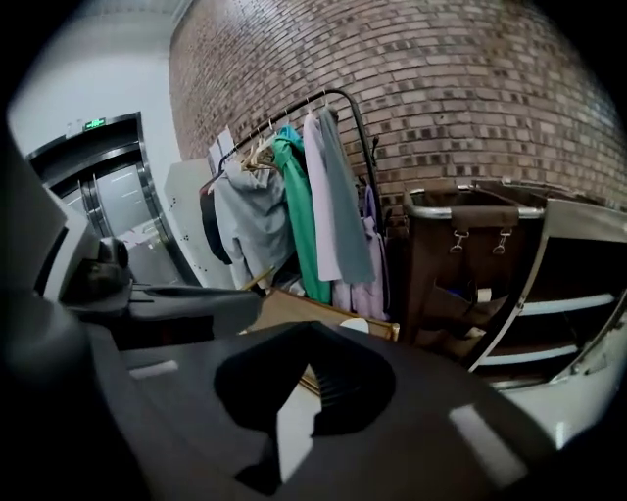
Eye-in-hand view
Input: Of the surface at (x=273, y=151) and the surface at (x=250, y=160), which lies nearer to the camera?
Output: the surface at (x=273, y=151)
Input: How much distance separates the camera from the surface at (x=205, y=262)? Report lengths in centimetres.
Output: around 160.5 cm
Input: The surface at (x=436, y=342) closer than the surface at (x=202, y=268)? Reply YES or NO.
Output: YES
Input: I want to know how far the surface at (x=351, y=215) is from the camera. Report lengths in centimetres.
Output: around 37.3 cm
Input: Tell me the distance from the camera to the surface at (x=429, y=343). Report lengths in centimetres.
Output: around 38.1 cm
Input: dist the surface at (x=429, y=343) to the surface at (x=250, y=160)? Report lengths in centimetres.
Output: around 96.7 cm
Input: How far is the surface at (x=351, y=215) away from the surface at (x=273, y=151)? Report lengths in centimetres.
Output: around 33.4 cm
